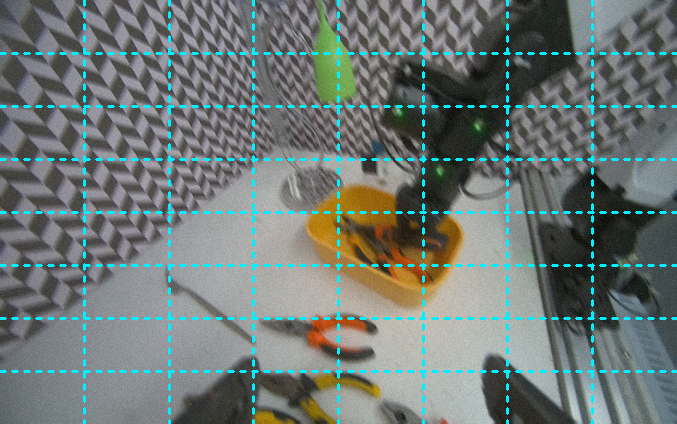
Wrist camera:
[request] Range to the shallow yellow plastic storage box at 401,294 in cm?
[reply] 33.3 cm.
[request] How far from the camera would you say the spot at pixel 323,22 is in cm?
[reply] 42.1 cm.
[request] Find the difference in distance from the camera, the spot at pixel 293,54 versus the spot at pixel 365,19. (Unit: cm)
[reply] 10.1 cm.
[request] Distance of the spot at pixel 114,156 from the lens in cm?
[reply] 40.9 cm.
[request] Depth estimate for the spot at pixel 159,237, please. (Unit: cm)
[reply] 49.4 cm.
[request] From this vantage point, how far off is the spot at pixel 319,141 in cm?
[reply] 53.0 cm.
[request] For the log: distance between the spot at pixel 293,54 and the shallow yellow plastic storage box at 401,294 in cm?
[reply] 63.7 cm.
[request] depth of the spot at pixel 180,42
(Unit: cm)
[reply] 47.2 cm.
